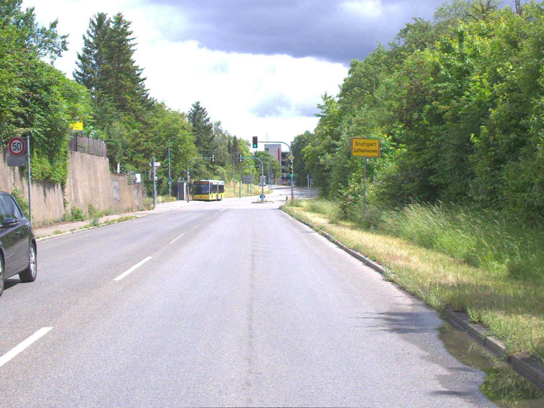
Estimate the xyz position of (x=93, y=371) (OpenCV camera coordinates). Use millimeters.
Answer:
(-1453, 1350, 9467)

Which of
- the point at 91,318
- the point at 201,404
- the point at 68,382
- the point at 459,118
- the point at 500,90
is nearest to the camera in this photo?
the point at 201,404

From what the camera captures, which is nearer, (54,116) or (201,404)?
(201,404)

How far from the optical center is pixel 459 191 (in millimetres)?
36830

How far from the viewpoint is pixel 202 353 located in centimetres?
1052

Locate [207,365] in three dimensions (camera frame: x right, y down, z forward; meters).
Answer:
(-0.54, 1.35, 9.79)

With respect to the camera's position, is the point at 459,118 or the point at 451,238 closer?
the point at 451,238

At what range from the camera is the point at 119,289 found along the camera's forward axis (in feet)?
54.3

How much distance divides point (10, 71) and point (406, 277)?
74.9 feet

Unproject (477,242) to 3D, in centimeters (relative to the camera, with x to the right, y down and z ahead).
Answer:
(417, 79, 2372)

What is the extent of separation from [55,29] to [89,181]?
14554 millimetres

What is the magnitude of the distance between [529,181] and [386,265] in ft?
20.3

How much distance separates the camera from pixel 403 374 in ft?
32.0

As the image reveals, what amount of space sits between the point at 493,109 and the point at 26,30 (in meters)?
19.8

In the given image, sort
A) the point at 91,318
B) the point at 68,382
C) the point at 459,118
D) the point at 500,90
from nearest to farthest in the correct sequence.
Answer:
1. the point at 68,382
2. the point at 91,318
3. the point at 500,90
4. the point at 459,118

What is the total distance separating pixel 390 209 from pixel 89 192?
23.8m

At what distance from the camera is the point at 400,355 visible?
10630 mm

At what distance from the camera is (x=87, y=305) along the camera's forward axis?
1435 cm

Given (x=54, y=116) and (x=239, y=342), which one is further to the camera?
(x=54, y=116)

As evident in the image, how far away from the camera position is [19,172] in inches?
1654

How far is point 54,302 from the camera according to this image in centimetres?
1478

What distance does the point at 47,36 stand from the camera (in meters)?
45.4

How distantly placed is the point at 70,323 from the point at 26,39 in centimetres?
3280
